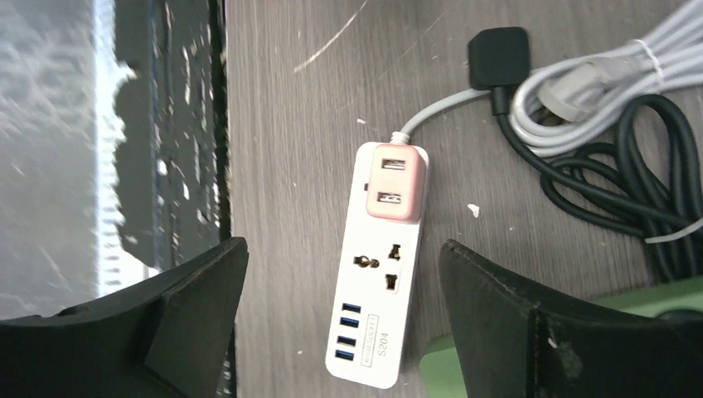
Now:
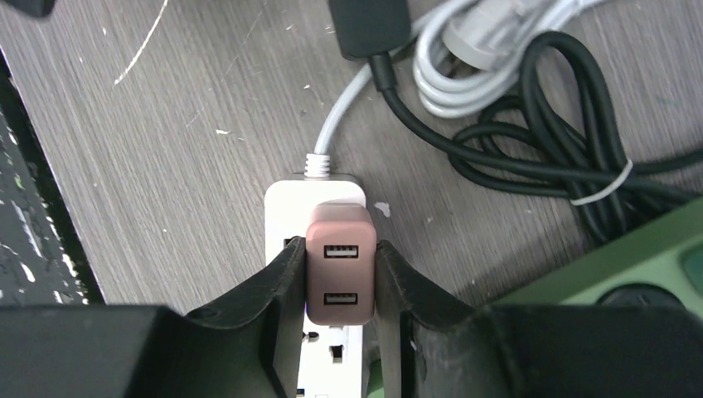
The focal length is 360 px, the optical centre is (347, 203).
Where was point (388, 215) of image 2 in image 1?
[476, 216]
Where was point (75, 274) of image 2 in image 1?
[218, 201]
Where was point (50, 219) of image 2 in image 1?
[215, 156]
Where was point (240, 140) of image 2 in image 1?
[374, 130]
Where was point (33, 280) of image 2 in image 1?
[187, 198]
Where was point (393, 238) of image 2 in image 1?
[475, 236]
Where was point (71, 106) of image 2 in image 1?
[258, 80]
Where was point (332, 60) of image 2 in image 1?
[461, 86]
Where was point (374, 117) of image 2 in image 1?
[484, 136]
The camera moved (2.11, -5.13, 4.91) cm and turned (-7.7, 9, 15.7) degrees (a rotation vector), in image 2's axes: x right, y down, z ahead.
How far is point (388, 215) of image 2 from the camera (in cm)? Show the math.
Match in image 1: (476, 216)
Lens distortion: small
Without the rotation = (476, 216) rotated by (7.7, -9, -15.7) degrees = (409, 142)
Shift in y = 142 - 215 = -73 px
Pixels from centre = 142 - 203 = -61 px
Depth = (focal length × move down - pixels from centre × move ahead) / shift = (360 × (-5.13) - (-61) × 4.91) / (-73) = (-1846.8 - (-299.51)) / (-73) = -1547.29 / (-73) = 21.2 cm
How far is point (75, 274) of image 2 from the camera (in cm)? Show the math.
Match in image 1: (218, 201)
Lens distortion: small
Without the rotation = (218, 201) rotated by (7.7, -9, -15.7) degrees = (148, 197)
Shift in y = 197 - 274 = -77 px
Pixels from centre = 197 - 203 = -6 px
Depth = (focal length × move down - pixels from centre × move ahead) / shift = (360 × (-5.13) - (-6) × 4.91) / (-77) = (-1846.8 - (-29.46)) / (-77) = -1817.34 / (-77) = 23.6 cm
